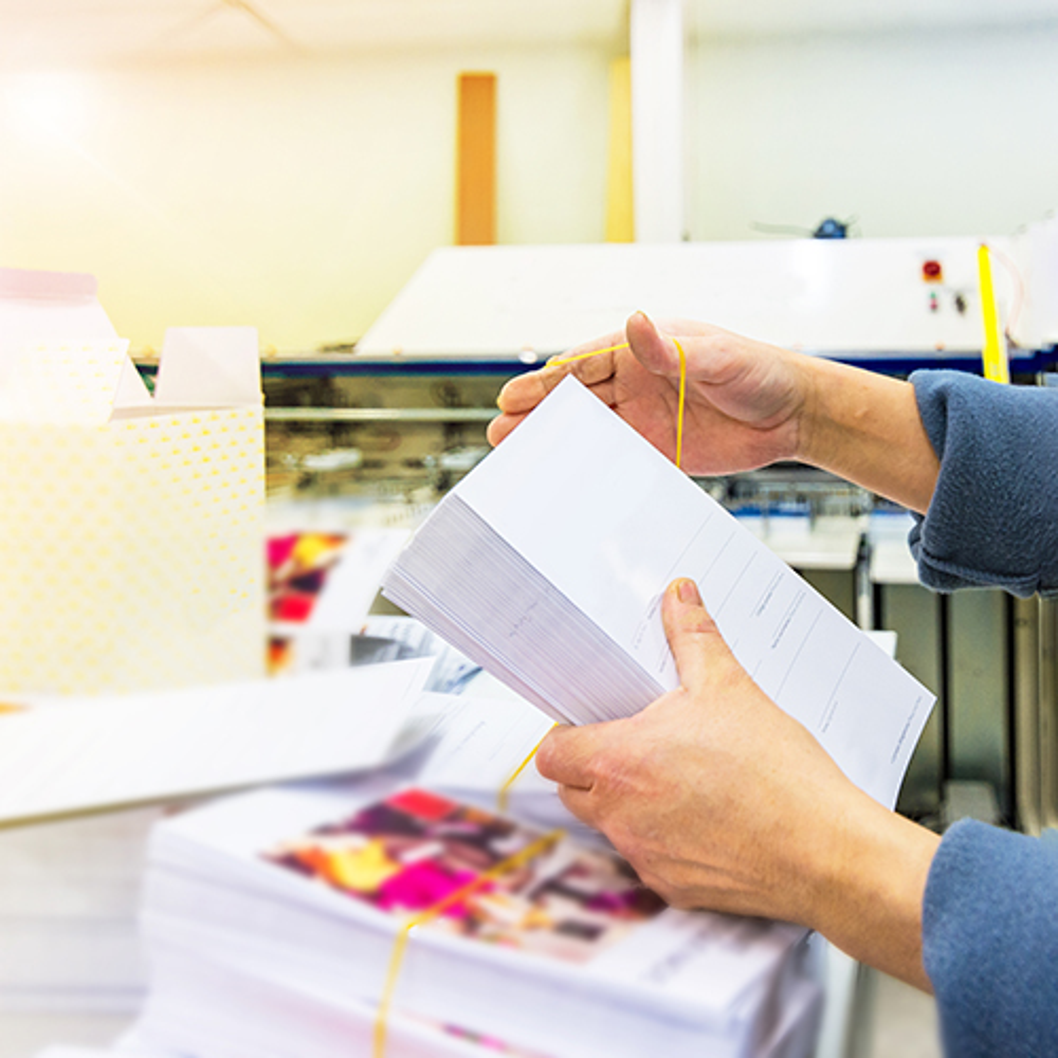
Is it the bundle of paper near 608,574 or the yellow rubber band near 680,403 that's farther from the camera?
The yellow rubber band.
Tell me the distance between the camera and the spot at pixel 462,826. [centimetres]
40.5 cm.
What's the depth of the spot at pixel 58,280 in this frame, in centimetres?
46.5 cm.
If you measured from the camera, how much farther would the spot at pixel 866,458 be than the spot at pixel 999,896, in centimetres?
29.6 cm.
